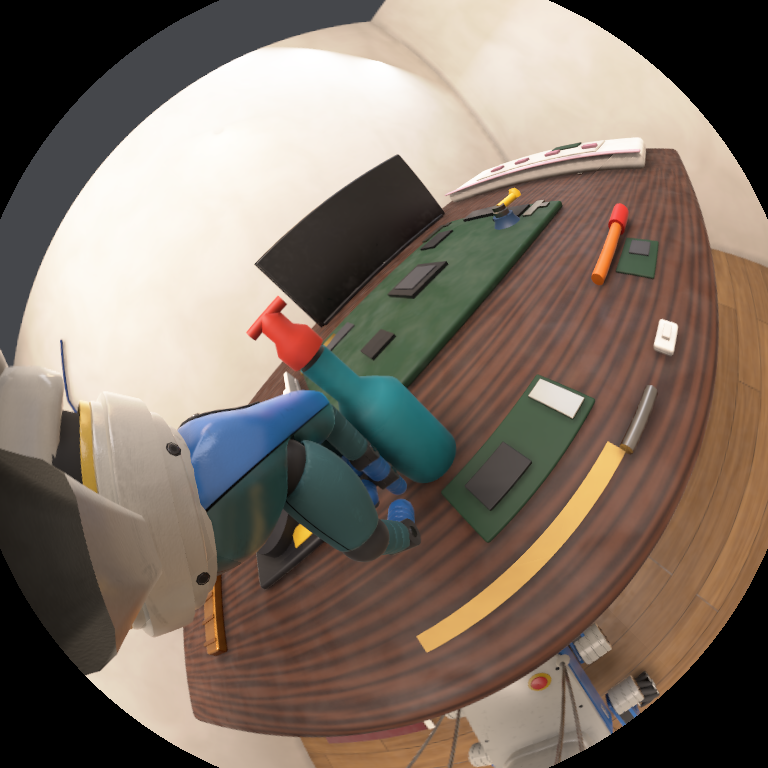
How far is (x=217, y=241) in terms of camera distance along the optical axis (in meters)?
0.849

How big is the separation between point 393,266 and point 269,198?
78.4cm

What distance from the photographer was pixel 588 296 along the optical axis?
0.632 feet

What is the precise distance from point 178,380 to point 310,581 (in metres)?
1.247

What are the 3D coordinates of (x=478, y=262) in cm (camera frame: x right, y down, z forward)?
(15.2, -19.5, 35.2)

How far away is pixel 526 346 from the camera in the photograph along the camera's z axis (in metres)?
0.220

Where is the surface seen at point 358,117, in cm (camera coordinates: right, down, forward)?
(-14.1, -147.6, 82.5)

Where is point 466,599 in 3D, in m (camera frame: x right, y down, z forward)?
(0.055, 0.144, 0.118)

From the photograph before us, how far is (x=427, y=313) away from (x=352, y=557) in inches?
12.91

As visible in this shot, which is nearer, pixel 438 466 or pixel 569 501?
pixel 569 501

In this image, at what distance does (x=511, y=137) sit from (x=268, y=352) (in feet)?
7.207

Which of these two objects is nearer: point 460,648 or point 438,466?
point 460,648

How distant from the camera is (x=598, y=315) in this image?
174mm

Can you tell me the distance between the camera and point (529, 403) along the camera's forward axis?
17.9cm

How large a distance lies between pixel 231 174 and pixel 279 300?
130.5 centimetres

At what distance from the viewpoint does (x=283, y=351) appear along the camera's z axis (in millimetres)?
132

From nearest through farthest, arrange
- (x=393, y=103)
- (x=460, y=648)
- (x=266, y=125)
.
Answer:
(x=460, y=648) < (x=266, y=125) < (x=393, y=103)

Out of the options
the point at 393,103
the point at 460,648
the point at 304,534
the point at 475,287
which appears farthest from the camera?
the point at 393,103

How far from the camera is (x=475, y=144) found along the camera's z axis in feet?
3.663

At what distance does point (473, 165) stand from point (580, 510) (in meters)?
1.958

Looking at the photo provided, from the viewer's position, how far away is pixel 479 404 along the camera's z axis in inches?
8.64

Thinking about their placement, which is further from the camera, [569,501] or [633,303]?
[633,303]

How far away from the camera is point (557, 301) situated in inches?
8.68
